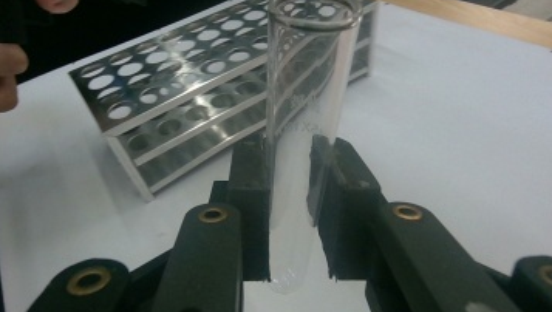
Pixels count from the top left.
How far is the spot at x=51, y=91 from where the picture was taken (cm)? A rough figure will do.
39 cm.
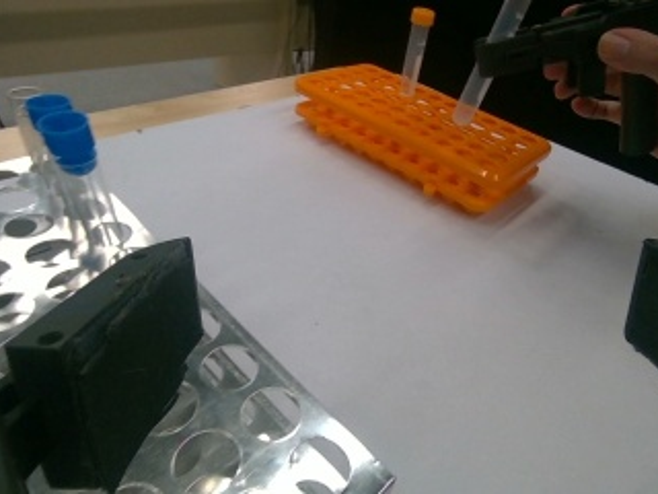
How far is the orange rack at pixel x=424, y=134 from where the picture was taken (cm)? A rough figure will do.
40 cm.
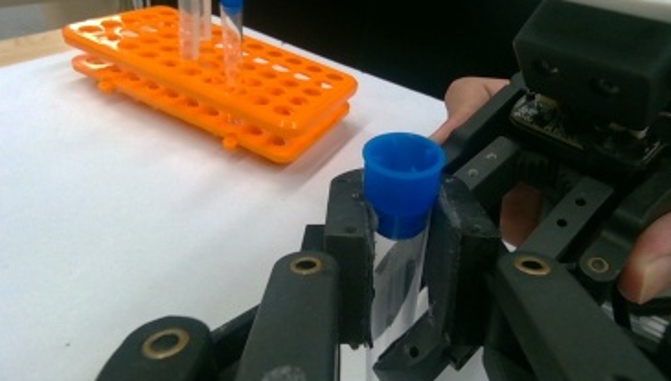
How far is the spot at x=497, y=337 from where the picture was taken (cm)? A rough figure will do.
7 cm.
